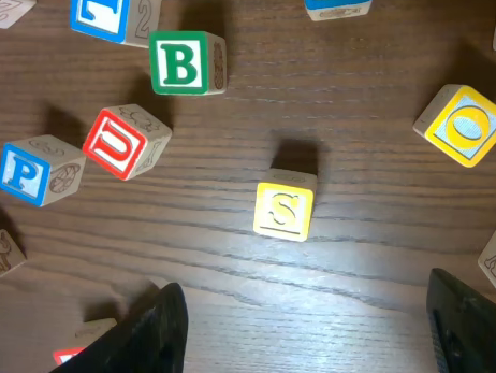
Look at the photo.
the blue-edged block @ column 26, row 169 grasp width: 3.0 centimeters
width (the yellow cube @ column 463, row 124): 3.6 centimeters
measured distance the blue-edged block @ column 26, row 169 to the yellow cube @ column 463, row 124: 23.7 centimeters
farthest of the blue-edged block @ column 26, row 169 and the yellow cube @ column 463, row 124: the blue-edged block
